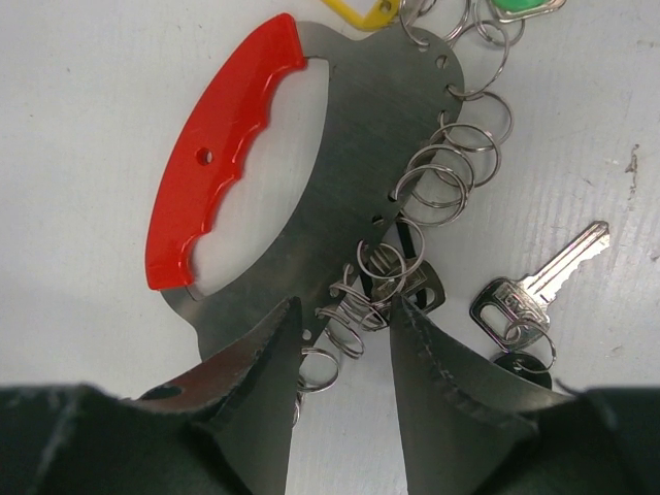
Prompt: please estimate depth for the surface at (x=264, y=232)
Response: around 6.9 inches

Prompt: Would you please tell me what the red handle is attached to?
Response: The red handle is on a curved grey metal plate with small rings along its edge.

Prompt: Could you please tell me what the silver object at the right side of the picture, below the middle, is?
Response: It is a silver key with a small metal ring through its head.

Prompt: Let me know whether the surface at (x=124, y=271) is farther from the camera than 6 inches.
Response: yes

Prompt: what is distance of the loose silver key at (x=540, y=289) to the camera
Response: around 5.8 inches

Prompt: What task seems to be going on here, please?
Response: Handling or organizing keys on a key holder.

